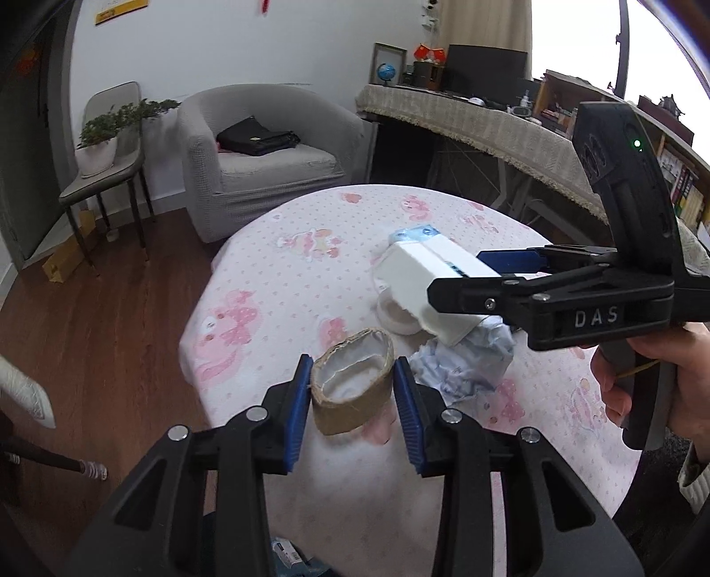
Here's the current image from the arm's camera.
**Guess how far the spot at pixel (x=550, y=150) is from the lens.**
24 inches.

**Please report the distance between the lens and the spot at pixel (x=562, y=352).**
7 inches.

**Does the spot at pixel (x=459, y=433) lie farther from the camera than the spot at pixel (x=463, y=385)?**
No.

